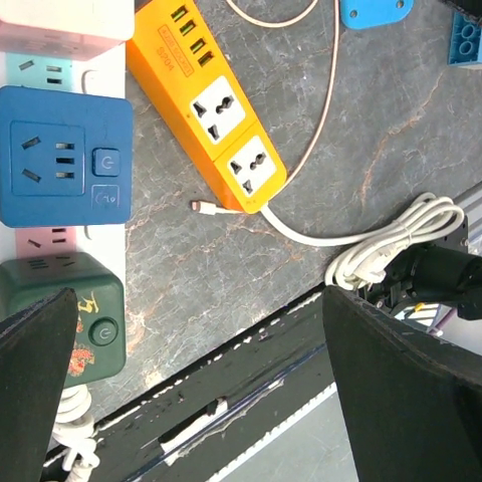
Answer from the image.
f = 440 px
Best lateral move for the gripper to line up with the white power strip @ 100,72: left.
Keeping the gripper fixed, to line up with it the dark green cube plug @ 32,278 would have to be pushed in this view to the right.
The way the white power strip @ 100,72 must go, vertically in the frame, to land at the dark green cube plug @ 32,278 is down.
